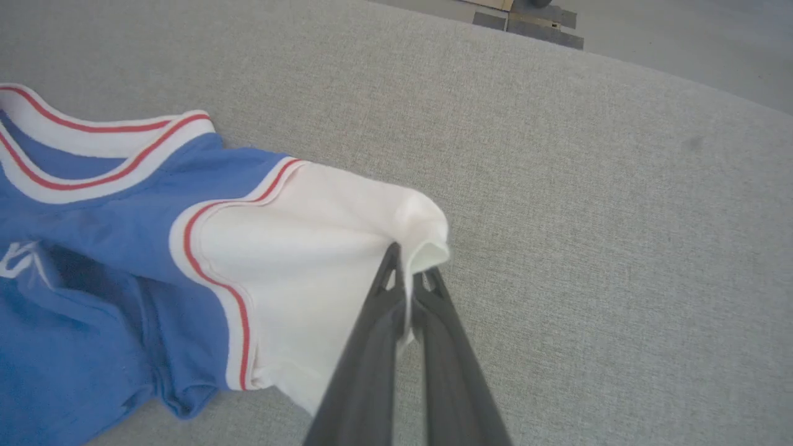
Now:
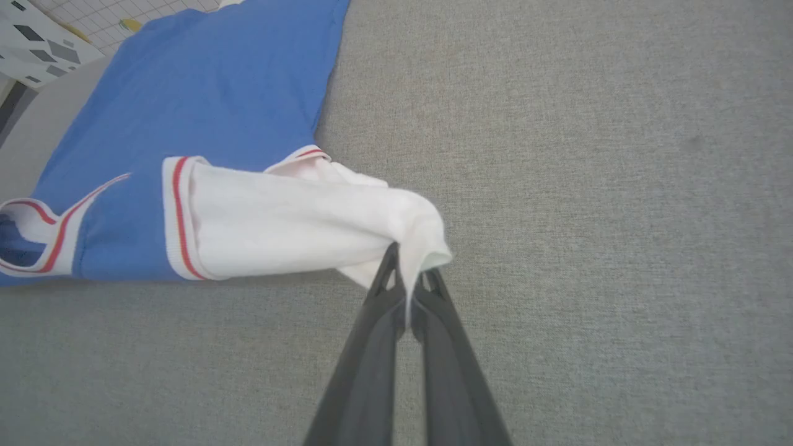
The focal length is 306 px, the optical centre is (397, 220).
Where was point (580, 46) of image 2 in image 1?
[629, 304]
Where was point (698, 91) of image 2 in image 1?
[711, 403]
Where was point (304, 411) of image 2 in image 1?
out of view
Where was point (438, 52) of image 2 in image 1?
[479, 241]
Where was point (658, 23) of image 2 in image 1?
[707, 301]
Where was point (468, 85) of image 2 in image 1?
[503, 312]
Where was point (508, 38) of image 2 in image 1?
[560, 258]
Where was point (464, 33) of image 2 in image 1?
[515, 225]
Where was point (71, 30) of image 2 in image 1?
out of view
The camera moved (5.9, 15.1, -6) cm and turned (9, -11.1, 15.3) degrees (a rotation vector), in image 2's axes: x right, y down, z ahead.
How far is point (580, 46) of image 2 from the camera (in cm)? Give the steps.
Match in image 1: (629, 304)
Lens distortion: small
With the camera's turn undone = (629, 304) rotated by (-9, 11.1, -15.3) degrees = (781, 290)
Disparity in y = 290 - 46 = 244 px
Pixels from centre = 290 - 220 = 70 px
Depth = (focal length * move down - pixels from centre * move ahead) / disparity = (306 * 15.1 - 70 * (-6)) / 244 = (4620.6 - (-420)) / 244 = 5040.6 / 244 = 20.7 cm
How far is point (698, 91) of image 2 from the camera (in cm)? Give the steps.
Match in image 1: (711, 403)
Lens distortion: too large to triangulate
Depth by eye: about 17.5 cm
